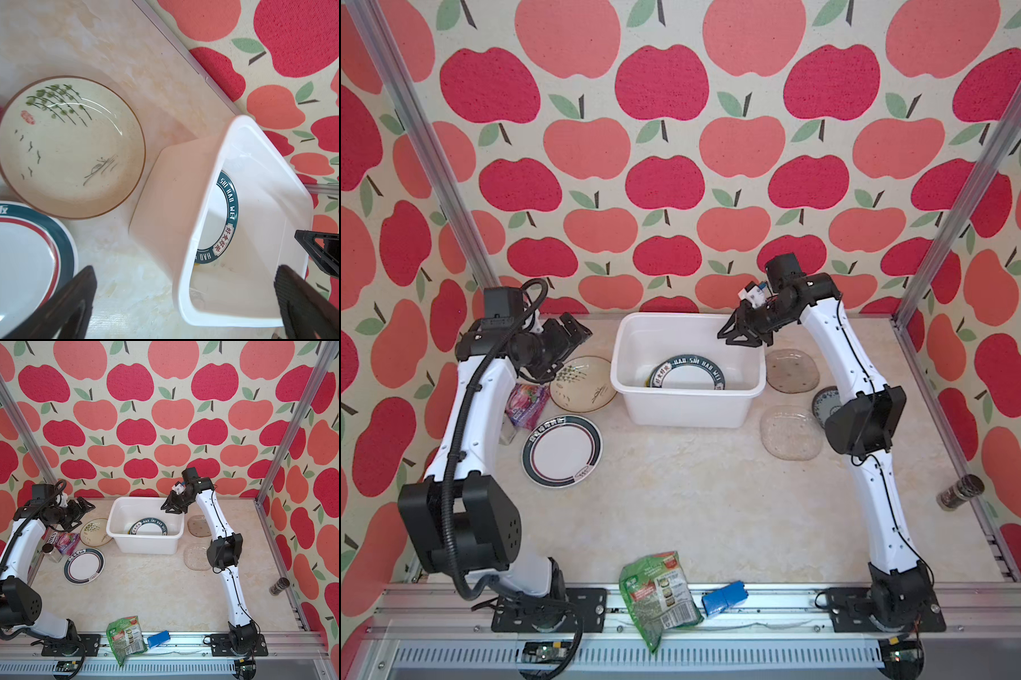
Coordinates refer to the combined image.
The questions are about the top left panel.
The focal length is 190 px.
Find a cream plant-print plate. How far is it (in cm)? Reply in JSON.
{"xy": [69, 146], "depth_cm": 26.4}
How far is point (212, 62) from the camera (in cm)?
45.1
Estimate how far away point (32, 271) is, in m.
0.24
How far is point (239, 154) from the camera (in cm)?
32.6
